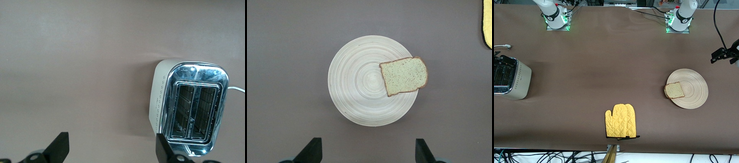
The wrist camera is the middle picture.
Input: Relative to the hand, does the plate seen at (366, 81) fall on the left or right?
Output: Left, no doubt.
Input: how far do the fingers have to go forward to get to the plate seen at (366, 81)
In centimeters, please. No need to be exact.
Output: Estimated 38 cm.
